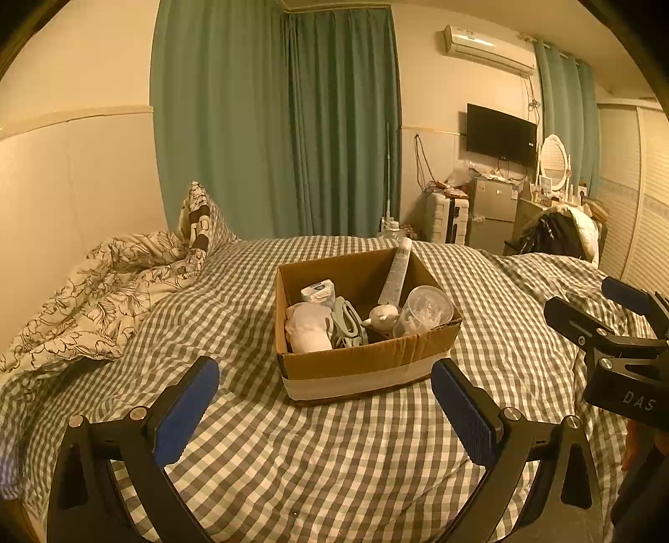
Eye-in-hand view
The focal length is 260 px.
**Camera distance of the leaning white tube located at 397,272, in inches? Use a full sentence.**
The leaning white tube located at 397,272 appears at a camera distance of 15.2 inches.

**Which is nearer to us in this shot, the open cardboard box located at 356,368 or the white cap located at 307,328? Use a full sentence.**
Of the open cardboard box located at 356,368 and the white cap located at 307,328, the lower depth value goes to the open cardboard box.

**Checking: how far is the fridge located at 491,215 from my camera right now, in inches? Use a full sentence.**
Looking through the camera, the fridge located at 491,215 is about 62.5 inches away.

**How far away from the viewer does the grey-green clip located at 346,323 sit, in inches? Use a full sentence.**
The estimated depth of the grey-green clip located at 346,323 from the camera is 14.2 inches.

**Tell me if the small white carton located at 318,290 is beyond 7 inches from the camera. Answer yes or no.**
Yes

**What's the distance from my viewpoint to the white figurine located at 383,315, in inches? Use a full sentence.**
The white figurine located at 383,315 is at a depth of 13.9 inches.

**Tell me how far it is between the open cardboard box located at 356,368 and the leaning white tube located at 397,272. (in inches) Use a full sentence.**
The distance from the open cardboard box located at 356,368 to the leaning white tube located at 397,272 is 7.1 inches.

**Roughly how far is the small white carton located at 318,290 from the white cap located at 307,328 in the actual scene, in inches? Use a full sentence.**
The actual distance between the small white carton located at 318,290 and the white cap located at 307,328 is close to 3.3 inches.

